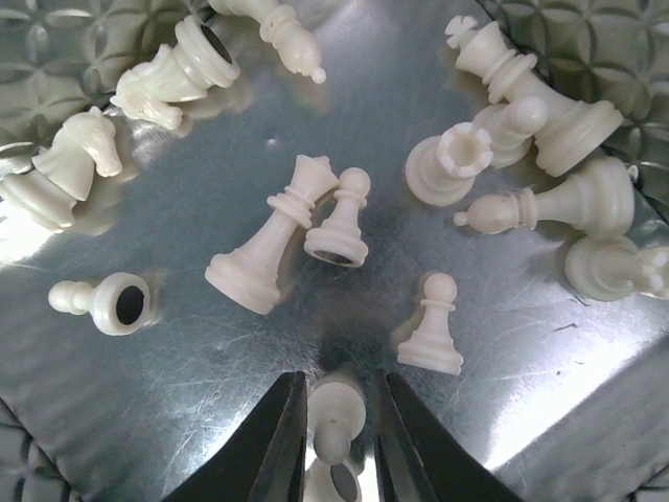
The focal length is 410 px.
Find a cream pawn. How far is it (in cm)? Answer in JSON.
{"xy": [337, 408], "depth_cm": 10.0}
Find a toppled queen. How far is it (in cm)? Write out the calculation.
Location: (274, 238)
Opposite edges: (232, 299), (326, 158)
Span in the image = √((326 − 232)² + (299 − 158)²) = 169 px
Actual span ≈ 4.2 cm
Distance = focal length × actual span ÷ span in the image = 410 × 4.2 ÷ 169 = 10.2 cm
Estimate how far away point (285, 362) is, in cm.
11.1
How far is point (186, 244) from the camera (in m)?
0.112
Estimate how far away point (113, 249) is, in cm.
11.2
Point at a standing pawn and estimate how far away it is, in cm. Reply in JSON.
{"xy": [432, 329], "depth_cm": 10.0}
